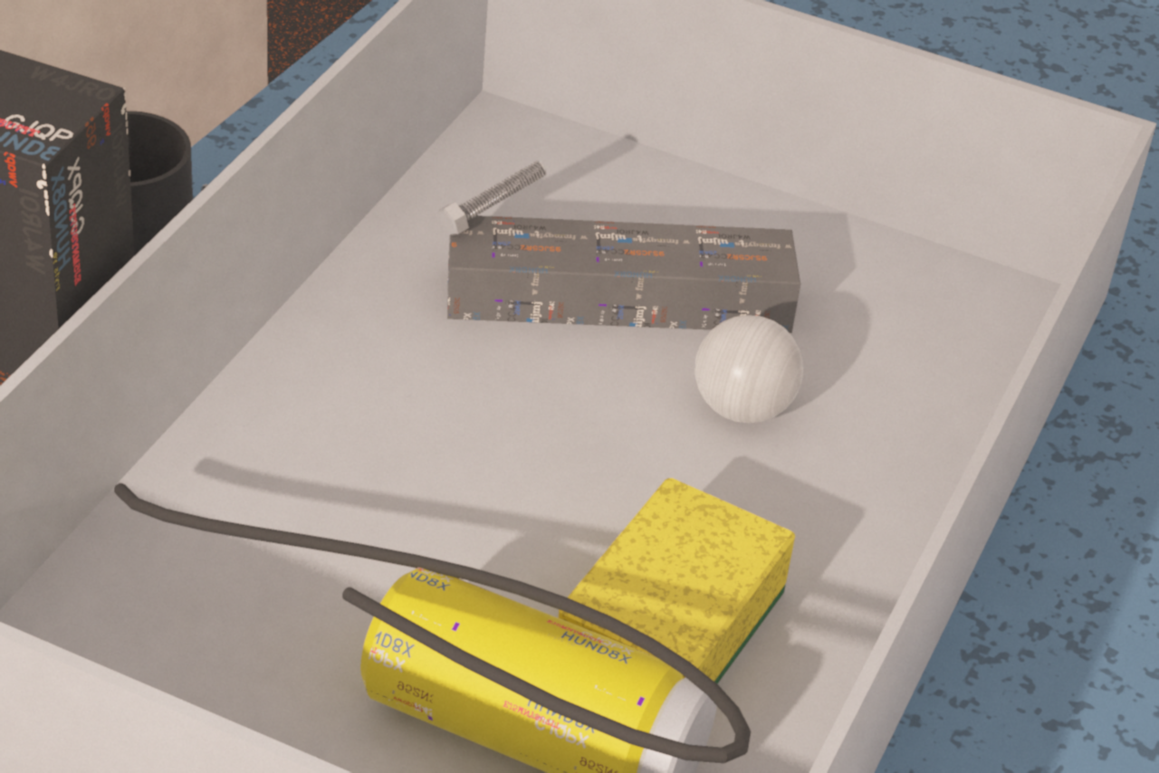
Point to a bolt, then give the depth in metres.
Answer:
[489, 197], 1.287 metres

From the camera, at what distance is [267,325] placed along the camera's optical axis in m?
1.275

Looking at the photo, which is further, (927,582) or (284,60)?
(284,60)

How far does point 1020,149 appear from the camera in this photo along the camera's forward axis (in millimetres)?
1316

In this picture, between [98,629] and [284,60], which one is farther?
[284,60]

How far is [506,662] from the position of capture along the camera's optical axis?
1027 mm

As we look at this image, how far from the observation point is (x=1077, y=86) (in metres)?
1.518

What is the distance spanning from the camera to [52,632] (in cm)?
109.9

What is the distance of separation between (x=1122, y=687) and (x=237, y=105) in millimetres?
1144

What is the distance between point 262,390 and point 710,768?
32.5 centimetres

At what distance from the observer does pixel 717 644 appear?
3.532ft

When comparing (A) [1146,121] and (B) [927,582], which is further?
(A) [1146,121]

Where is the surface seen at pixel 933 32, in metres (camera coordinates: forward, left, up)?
(1.553, -0.230, 0.230)

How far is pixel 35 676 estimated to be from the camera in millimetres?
946

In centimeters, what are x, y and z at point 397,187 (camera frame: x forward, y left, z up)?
(137.5, 10.5, 11.4)

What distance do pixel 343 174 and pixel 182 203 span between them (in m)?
0.092

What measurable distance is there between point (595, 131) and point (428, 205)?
0.417ft

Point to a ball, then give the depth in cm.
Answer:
[749,368], 120.9 cm

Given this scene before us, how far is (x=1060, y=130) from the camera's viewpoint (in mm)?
1298
